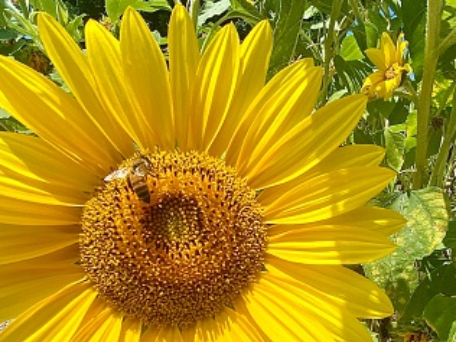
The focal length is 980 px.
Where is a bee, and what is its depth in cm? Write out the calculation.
Position in the image: (134, 176)
Endpoints: (126, 166), (149, 201)
Apparent span = √((149 − 126)² + (201 − 166)²) = 42 px
True span ≈ 1.6 cm
Depth = focal length × true span ÷ apparent span = 980 × 1.6 ÷ 42 = 37.3 cm
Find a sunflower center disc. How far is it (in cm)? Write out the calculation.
Position in the image: (172, 237)
Endpoints: (81, 248), (266, 225)
Apparent span = √((266 − 81)² + (248 − 225)²) = 186 px
True span ≈ 7.1 cm
Depth = focal length × true span ÷ apparent span = 980 × 7.1 ÷ 186 = 37.4 cm
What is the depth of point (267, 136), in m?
0.357
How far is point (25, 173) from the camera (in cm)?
35.3
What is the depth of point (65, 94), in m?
0.349
